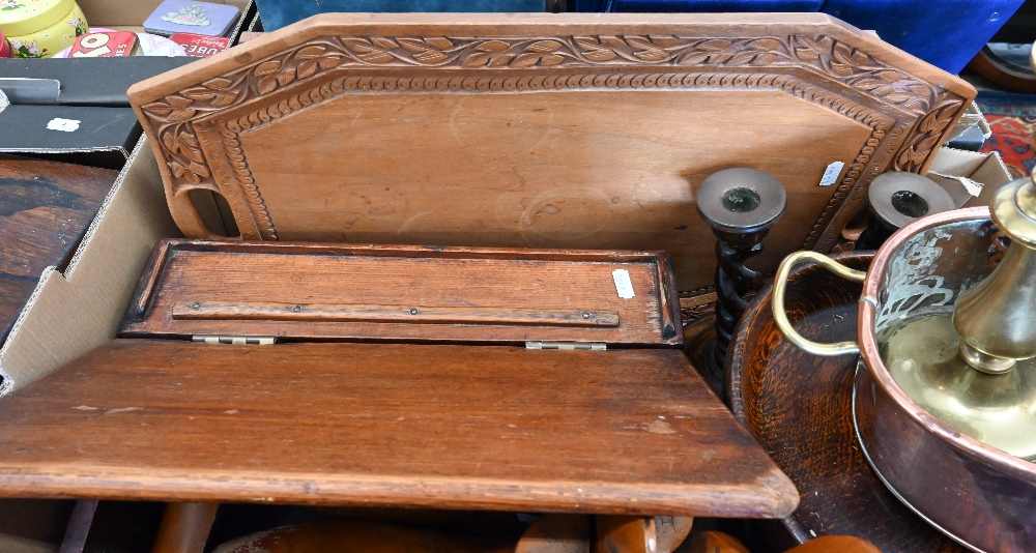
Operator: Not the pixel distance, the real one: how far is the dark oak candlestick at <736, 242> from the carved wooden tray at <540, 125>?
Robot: 176 millimeters
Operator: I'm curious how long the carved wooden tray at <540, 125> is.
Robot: 633 millimeters
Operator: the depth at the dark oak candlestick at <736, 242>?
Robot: 632 millimeters
